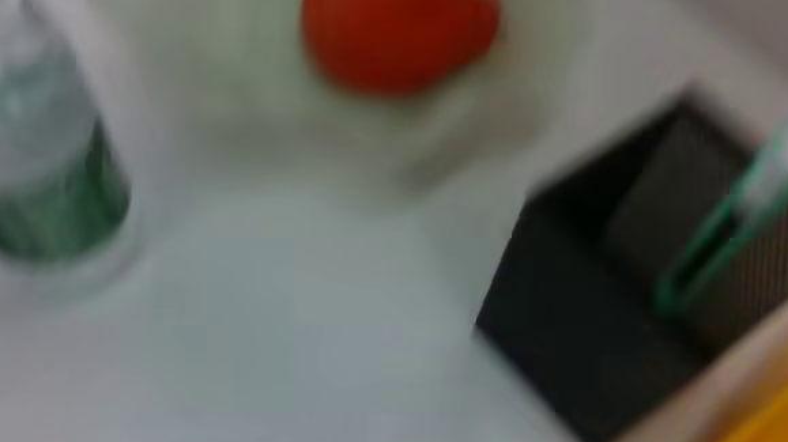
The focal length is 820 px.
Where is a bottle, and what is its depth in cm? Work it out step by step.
Position in the image: (34, 180)
Edges: (38, 8), (38, 272)
Size in pixels = 272 - 8 = 264 px
Physical size ≈ 9.1 cm
Distance from the camera = focal length × physical size / size in pixels = 820 × 9.1 / 264 = 28.3 cm
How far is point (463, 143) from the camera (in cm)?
38.2
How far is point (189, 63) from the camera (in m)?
0.378
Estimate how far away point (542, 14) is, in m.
0.393
